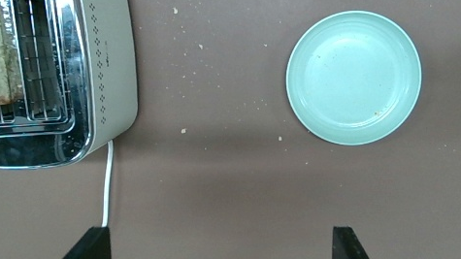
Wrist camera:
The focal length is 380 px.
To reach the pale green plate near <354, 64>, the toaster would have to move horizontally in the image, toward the right.
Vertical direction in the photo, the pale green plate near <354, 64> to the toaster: up.
